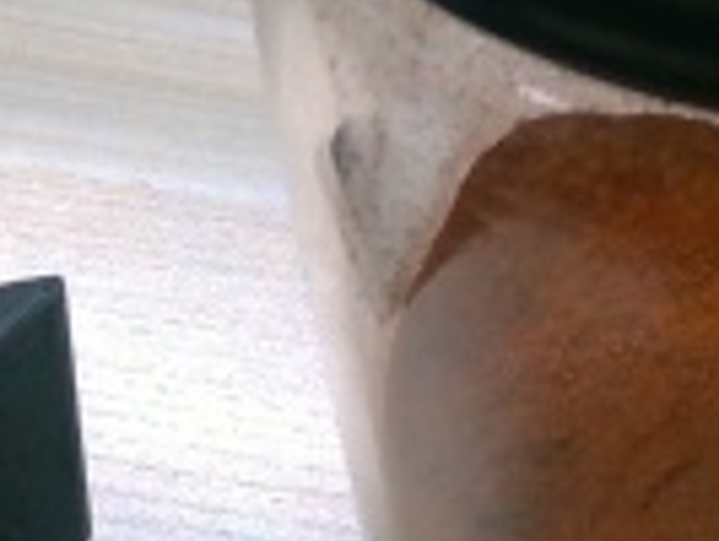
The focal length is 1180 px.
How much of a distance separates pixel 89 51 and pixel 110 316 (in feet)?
0.262

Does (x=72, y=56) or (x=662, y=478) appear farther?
(x=72, y=56)

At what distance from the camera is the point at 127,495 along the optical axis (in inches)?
7.65

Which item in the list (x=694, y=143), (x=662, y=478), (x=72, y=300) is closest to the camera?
(x=694, y=143)

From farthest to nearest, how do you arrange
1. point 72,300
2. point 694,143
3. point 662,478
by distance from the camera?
point 72,300 > point 662,478 > point 694,143

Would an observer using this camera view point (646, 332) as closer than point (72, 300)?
Yes

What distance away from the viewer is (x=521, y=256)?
0.077m

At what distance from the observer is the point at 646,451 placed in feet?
0.285

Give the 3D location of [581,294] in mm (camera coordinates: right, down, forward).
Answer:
(15, 2, 77)

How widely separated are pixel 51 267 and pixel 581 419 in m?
0.160

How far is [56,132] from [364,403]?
0.165 metres

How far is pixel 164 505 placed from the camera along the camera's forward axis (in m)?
0.192

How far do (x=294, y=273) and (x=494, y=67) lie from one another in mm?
156

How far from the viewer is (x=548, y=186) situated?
0.072 m

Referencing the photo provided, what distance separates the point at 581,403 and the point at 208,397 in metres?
0.127

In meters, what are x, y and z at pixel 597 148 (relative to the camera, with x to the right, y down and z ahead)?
(0.014, -0.007, 0.068)

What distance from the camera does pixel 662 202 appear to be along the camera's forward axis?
0.069 metres

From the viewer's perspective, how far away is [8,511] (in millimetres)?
88

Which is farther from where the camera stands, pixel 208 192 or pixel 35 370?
pixel 208 192

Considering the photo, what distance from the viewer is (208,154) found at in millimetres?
247

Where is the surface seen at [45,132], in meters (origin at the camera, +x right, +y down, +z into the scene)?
(-0.064, -0.029, 0.255)

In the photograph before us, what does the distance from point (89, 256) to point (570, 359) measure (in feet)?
0.530

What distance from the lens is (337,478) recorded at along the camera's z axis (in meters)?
0.192
